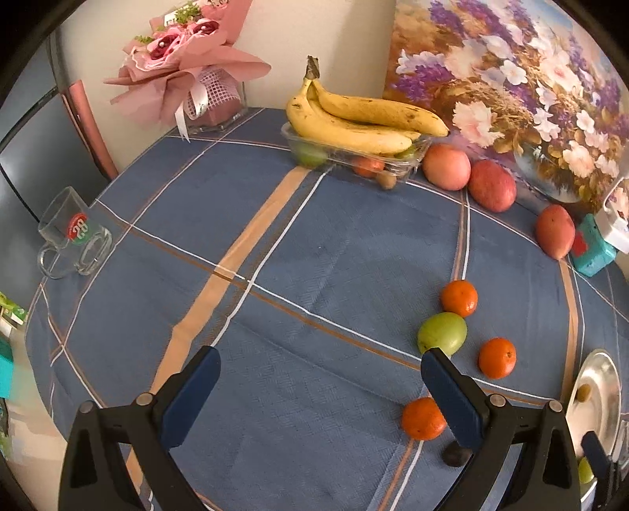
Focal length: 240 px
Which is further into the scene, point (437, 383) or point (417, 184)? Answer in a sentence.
Of point (437, 383) and point (417, 184), the more remote from the camera is point (417, 184).
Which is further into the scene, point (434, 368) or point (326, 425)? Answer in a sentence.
Of point (434, 368) and point (326, 425), the more remote from the camera is point (326, 425).
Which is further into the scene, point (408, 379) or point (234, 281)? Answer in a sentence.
Of point (408, 379) and point (234, 281), the more remote from the camera is point (234, 281).
